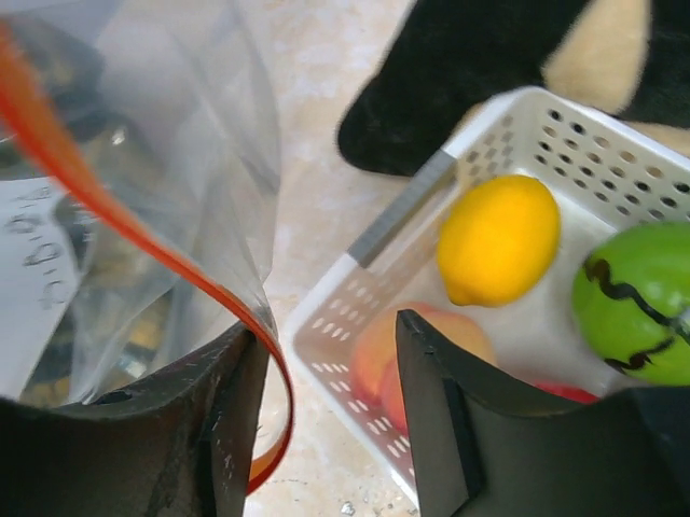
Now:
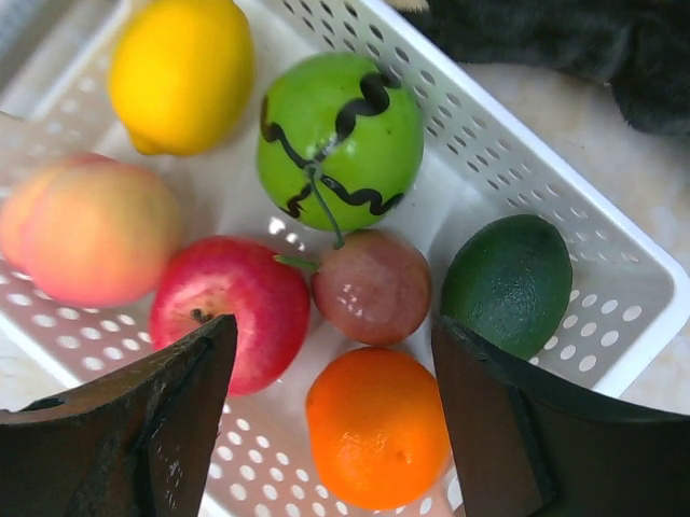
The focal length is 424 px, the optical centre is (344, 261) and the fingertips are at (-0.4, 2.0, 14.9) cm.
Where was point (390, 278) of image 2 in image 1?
out of view
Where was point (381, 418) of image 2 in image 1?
out of view
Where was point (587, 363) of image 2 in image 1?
out of view
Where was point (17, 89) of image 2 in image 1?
[382, 255]
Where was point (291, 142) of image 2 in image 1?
[648, 300]
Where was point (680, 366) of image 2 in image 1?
out of view
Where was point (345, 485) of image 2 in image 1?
out of view
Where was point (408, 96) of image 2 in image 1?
out of view
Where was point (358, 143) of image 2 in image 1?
out of view
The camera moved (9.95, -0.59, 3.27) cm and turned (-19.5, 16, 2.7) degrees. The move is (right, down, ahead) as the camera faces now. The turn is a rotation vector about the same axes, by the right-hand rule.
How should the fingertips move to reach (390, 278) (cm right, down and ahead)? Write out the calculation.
Same point in image 1: out of view, so can't triangulate
Depth ≈ 20.1 cm
Right of the camera = (x - centre x) × depth / focal length = (390 - 344) × 20.1 / 424 = 2.2 cm
Down from the camera = (y - centre y) × depth / focal length = (278 - 261) × 20.1 / 424 = 0.8 cm
From the fingertips = (right, down, depth) - fingertips = (2.2, 0.8, 20.1) - (-0.4, 2.0, 14.9) = (2.6, -1.2, 5.2) cm
Would the fingertips close on that exact spot? no
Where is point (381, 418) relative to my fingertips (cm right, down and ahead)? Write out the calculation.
Same point in image 1: out of view, so can't triangulate
Depth ≈ 19.2 cm
Right of the camera = (x - centre x) × depth / focal length = (381 - 344) × 19.2 / 424 = 1.7 cm
Down from the camera = (y - centre y) × depth / focal length = (418 - 261) × 19.2 / 424 = 7.1 cm
From the fingertips = (right, down, depth) - fingertips = (1.7, 7.1, 19.2) - (-0.4, 2.0, 14.9) = (2.1, 5.1, 4.3) cm
Would the fingertips close on that exact spot? no
